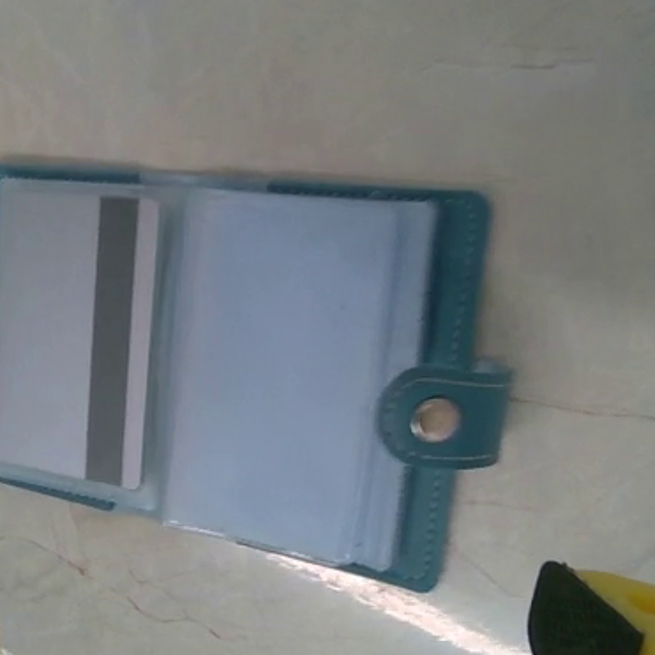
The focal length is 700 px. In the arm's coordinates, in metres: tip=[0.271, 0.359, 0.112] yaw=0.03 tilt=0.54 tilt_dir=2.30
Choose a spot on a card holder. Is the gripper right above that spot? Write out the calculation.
Card holder: at (260, 355)
Where the gripper would land: (391, 467)
Error right in the image ≈ -0.035 m
Error up in the image ≈ 0.028 m
Image right, in the arm's axes = (cos(yaw), sin(yaw)) = (cos(0.03), sin(0.03)) = (1.000, 0.030)
Image up, in the arm's axes = (-sin(yaw), cos(yaw)) = (-0.030, 1.000)
Move = error right × image right + error up × image up = -0.035 × (1.000, 0.030) + 0.028 × (-0.030, 1.000) = (-0.036, 0.027) m
Target = tip + move = (0.271, 0.359) + (-0.036, 0.027) = (0.235, 0.386) m
Length of the move = √((-0.036)² + 0.027²) = 0.045 m
Lined up (within 0.02 m)? 0.045 ≥ 0.02, so no
